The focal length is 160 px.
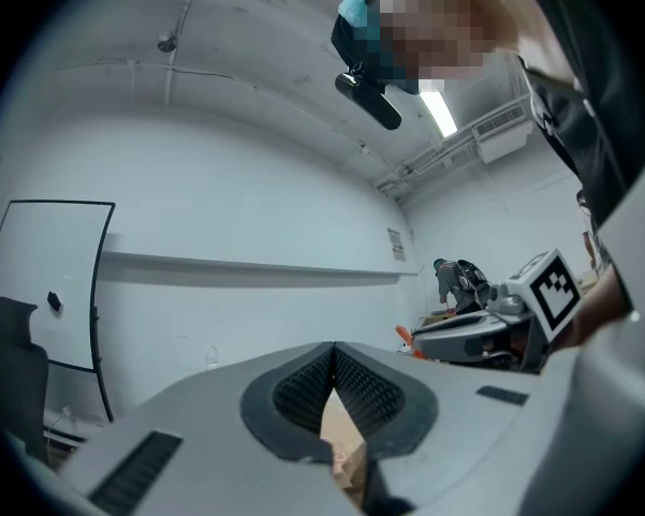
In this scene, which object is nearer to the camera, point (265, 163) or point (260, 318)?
point (260, 318)

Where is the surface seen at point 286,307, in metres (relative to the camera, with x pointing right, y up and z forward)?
(-0.294, -0.396, 1.255)

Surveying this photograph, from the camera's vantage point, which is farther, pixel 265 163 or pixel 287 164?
pixel 287 164

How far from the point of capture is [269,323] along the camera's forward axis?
114.5cm

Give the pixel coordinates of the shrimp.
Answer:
(402, 334)

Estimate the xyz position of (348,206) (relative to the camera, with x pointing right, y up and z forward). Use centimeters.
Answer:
(30.9, 62.7, 189.7)

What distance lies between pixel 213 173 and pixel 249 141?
59.1 cm

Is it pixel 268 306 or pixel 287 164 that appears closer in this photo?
pixel 268 306

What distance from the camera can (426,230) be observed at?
98.93 inches

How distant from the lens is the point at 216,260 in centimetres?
93.8

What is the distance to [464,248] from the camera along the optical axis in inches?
78.37

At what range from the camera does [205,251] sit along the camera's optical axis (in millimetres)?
913

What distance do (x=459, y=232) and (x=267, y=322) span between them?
2872 millimetres

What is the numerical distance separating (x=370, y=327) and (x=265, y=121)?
2.597 m

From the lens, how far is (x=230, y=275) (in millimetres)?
1094

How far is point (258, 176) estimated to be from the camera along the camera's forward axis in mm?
1297

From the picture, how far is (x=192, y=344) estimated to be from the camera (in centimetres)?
81.3

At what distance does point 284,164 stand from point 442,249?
2594mm
